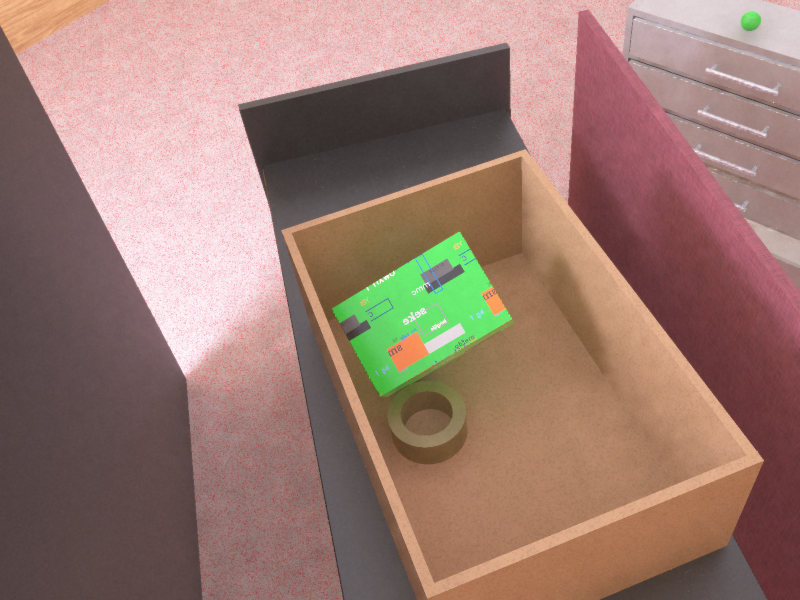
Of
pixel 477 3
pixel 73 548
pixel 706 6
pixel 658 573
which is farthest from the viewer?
pixel 477 3

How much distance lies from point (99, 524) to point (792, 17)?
5.804 feet

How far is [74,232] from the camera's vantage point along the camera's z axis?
1517 millimetres

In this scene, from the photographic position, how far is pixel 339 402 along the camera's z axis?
130.3cm

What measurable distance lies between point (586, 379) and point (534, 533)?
26.5 centimetres

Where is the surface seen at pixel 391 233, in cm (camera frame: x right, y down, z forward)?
(-1.3, -10.5, 131.6)

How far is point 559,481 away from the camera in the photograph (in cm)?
117.1

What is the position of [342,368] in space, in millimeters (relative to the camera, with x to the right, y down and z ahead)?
(-73, 88, 1070)

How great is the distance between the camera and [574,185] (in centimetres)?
192.4

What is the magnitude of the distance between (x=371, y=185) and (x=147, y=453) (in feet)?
2.233

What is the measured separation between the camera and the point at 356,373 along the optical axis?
52.42 inches

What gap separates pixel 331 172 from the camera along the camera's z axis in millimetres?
1663

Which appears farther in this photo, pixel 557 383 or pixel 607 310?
pixel 557 383

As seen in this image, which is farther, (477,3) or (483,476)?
(477,3)

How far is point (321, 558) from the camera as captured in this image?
5.921 ft

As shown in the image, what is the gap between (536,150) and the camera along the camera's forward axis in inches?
102.11

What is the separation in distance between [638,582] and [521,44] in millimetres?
2292
